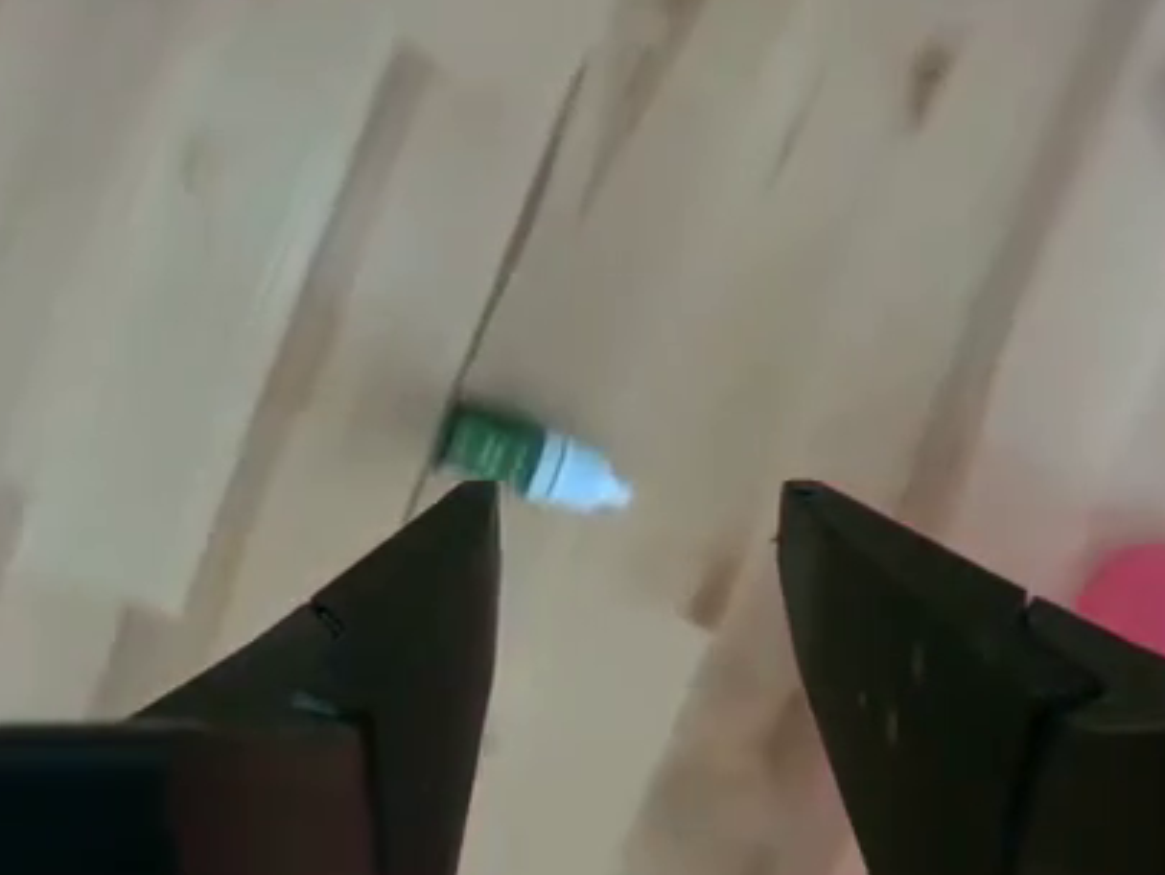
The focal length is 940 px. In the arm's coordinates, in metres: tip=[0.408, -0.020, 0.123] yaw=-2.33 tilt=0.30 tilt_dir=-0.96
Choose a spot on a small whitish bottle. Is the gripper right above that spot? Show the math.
Small whitish bottle: pixel (501, 447)
Going straight down, the gripper lands at: (579, 413)
Error right in the image: about -0.019 m
Error up in the image: about -0.006 m
Image right, in the arm's axes = (cos(yaw), sin(yaw)) = (cos(-2.33), sin(-2.33)) = (-0.688, -0.725)
Image up, in the arm's axes = (-sin(yaw), cos(yaw)) = (0.725, -0.688)
Move = error right * image right + error up * image up = -0.019 * (-0.688, -0.725) + (-0.006) * (0.725, -0.688) = (0.009, 0.018) m
Target = tip + move = (0.408, -0.020) + (0.009, 0.018) = (0.417, -0.002) m
Length of the move = sqrt(0.009^2 + 0.018^2) = 0.02012 m
Lined up (within 0.02 m)? 0.02012 >= 0.02, so no
